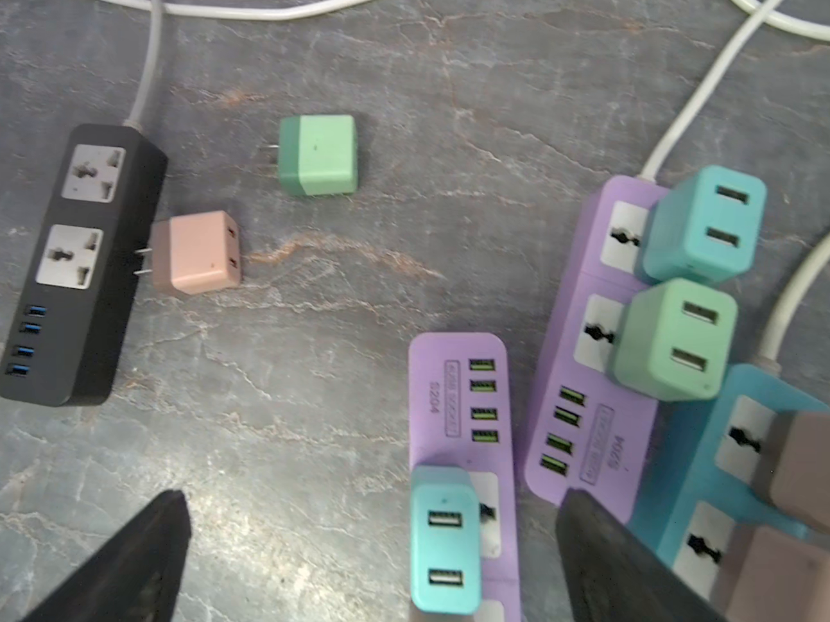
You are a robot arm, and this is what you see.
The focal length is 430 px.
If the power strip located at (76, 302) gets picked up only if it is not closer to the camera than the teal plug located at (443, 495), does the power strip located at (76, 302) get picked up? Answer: yes
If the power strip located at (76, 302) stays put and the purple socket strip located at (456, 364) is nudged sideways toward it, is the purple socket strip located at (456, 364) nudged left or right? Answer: left
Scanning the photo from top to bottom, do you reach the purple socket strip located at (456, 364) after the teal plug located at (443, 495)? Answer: no
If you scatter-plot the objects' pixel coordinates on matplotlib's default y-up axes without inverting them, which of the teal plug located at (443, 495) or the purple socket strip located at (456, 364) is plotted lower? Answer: the purple socket strip
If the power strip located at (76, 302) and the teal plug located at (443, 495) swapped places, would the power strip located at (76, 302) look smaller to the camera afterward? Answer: no
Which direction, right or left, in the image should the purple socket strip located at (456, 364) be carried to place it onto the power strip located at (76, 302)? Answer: left
